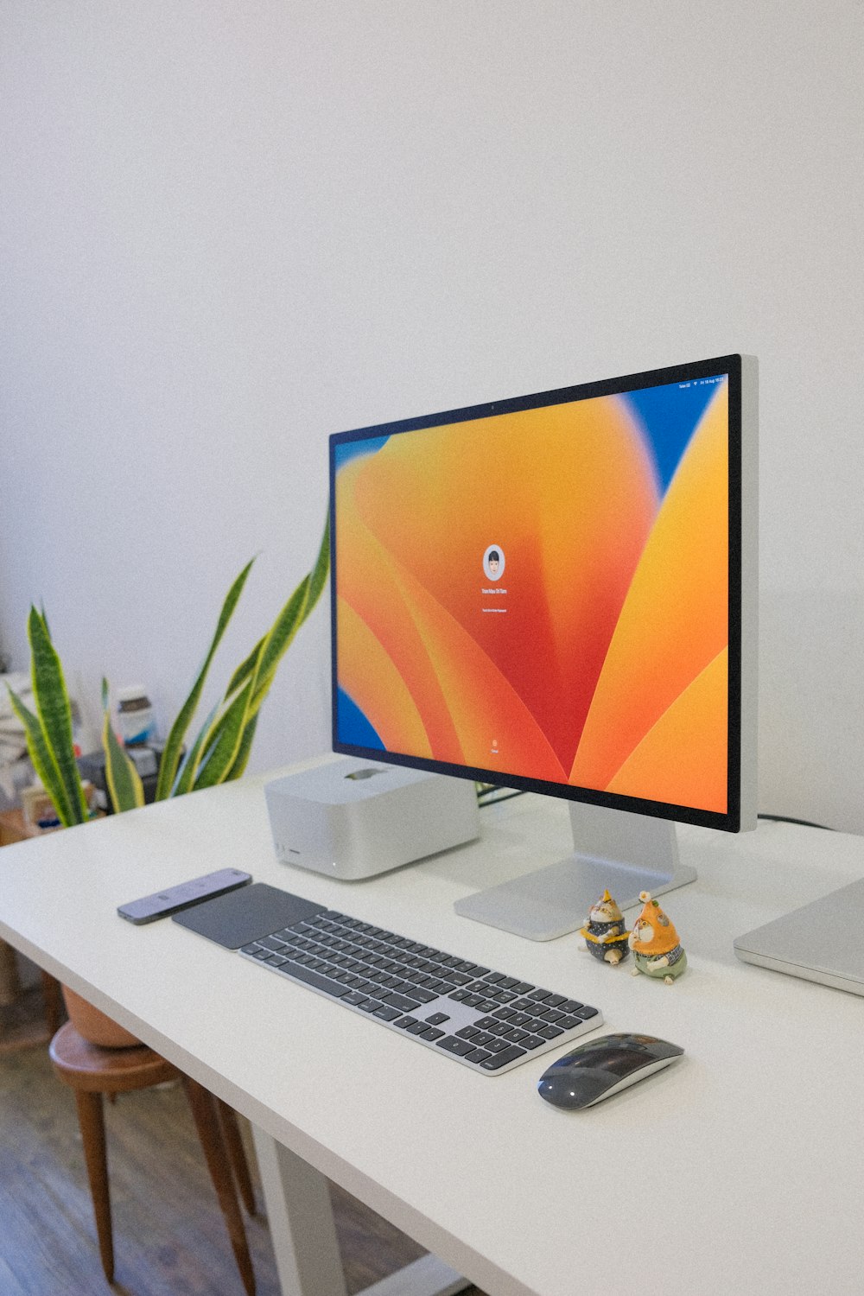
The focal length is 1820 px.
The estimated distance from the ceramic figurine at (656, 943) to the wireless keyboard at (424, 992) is 0.6 feet.
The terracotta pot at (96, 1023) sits 6.5 feet from the camera.
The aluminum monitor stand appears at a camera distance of 5.3 feet.
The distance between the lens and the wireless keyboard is 4.7 feet.
